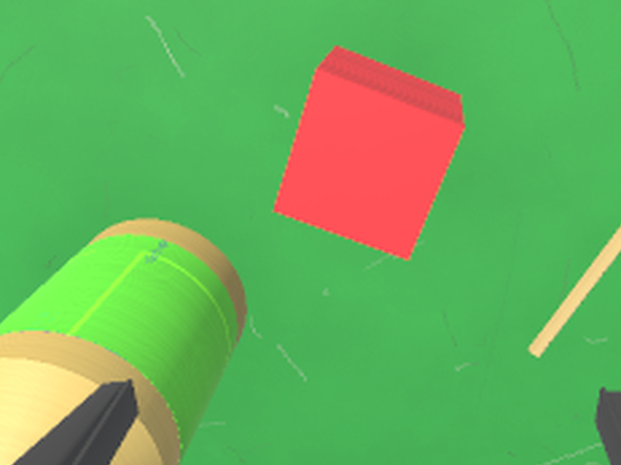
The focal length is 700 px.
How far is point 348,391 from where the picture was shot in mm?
283

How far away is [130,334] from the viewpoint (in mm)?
201

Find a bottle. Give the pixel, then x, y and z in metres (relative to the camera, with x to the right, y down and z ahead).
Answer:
(73,342), at (-0.060, 0.030, 0.190)

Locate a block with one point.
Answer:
(369, 151)

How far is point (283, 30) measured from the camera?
0.234m

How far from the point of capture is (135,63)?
0.809 ft
